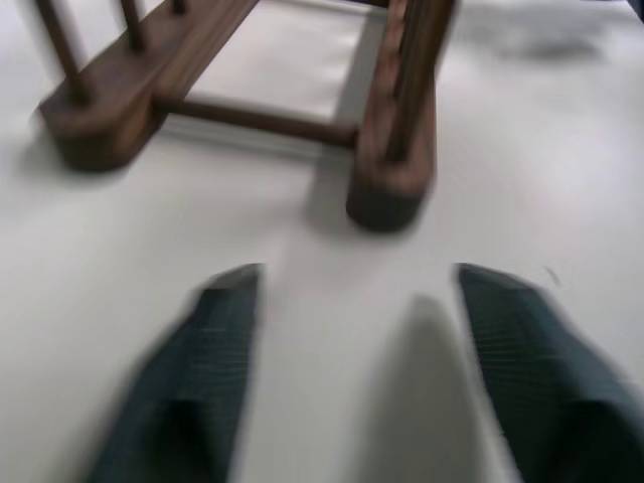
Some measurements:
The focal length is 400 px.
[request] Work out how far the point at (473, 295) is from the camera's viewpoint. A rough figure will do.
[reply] 10 centimeters
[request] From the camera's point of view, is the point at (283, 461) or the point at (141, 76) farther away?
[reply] the point at (141, 76)
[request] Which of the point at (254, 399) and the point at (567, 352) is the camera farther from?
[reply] the point at (254, 399)
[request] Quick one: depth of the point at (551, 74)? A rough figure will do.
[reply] 21 centimeters
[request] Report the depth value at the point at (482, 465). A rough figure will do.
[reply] 8 centimeters
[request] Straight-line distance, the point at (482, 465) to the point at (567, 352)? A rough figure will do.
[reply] 3 centimeters
